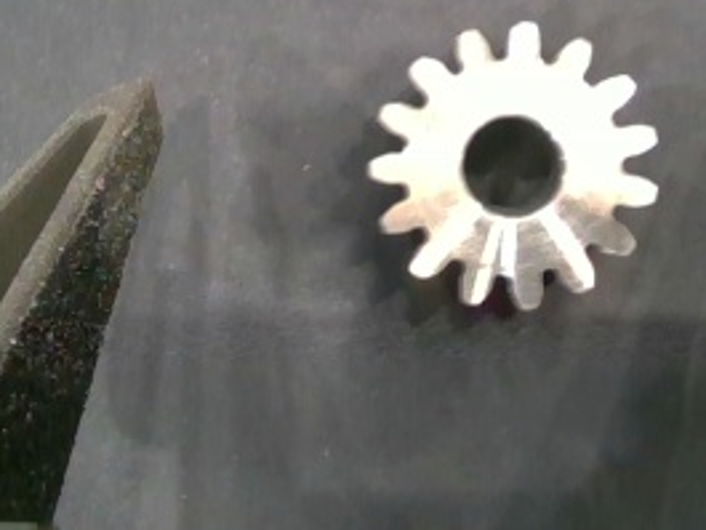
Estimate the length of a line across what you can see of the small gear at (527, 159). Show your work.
Real size ≈ 3.7 cm
Edges: (391, 205), (631, 125)
Size in the image = √((631 - 391)² + (205 - 125)²) = 253 px
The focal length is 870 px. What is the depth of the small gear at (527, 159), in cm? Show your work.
Distance from the camera = focal length · real size / size in the image = 870 · 3.7 / 253 = 12.7 cm
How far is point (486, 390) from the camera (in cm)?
15.5
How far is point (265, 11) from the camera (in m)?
0.157
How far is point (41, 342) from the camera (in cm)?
8.7
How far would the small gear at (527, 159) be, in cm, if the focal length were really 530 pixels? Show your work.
Distance from the camera = focal length · real size / size in the image = 530 · 3.7 / 253 = 7.8 cm
